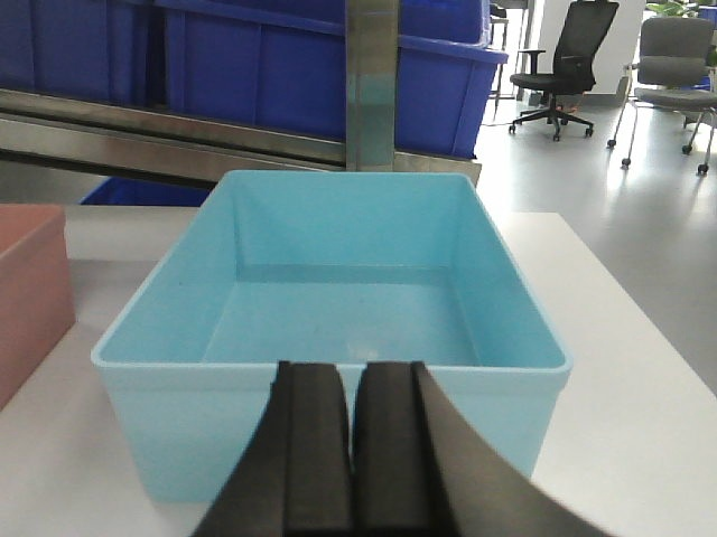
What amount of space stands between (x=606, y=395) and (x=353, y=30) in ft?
1.593

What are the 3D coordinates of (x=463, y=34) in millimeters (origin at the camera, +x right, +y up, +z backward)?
(160, 328, -841)

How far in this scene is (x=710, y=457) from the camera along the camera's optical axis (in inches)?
14.47

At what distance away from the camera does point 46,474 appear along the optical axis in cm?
34.1

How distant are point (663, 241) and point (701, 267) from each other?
0.720ft

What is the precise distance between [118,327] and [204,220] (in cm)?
17.1

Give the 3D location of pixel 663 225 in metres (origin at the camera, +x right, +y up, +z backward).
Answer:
(1.267, 0.105, -2.309)

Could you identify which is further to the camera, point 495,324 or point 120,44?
point 120,44

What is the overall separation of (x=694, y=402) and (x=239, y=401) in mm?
338

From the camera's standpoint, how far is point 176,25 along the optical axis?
737mm

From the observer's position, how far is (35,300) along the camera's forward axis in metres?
0.424

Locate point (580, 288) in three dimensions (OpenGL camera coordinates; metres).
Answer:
(0.226, -0.038, -0.562)

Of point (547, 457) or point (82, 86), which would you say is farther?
point (82, 86)

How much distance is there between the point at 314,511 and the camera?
7.6cm

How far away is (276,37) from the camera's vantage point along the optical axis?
744 mm

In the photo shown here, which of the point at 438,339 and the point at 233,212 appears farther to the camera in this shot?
the point at 233,212

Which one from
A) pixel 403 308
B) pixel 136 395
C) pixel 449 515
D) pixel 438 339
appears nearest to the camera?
pixel 449 515

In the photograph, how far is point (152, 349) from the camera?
13.62 inches

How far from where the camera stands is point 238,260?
0.564m

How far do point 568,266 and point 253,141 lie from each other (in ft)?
1.441

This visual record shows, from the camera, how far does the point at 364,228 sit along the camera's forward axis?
0.566 metres

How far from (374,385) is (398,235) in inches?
18.42

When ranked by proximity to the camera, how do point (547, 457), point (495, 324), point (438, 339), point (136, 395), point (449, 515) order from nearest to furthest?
point (449, 515)
point (136, 395)
point (547, 457)
point (495, 324)
point (438, 339)
